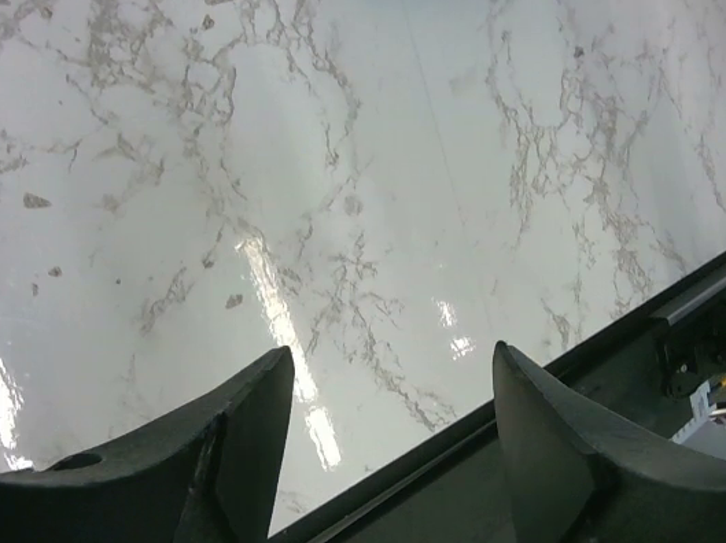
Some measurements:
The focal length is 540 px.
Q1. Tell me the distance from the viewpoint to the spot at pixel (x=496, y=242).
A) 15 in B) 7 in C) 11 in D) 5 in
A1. A) 15 in

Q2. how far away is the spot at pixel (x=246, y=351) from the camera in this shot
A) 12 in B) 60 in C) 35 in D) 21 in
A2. A) 12 in

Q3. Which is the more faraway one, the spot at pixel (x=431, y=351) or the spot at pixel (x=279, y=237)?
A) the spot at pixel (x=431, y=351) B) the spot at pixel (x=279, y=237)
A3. A) the spot at pixel (x=431, y=351)

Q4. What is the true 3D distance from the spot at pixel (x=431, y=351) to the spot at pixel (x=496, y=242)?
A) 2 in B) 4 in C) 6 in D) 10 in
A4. B) 4 in

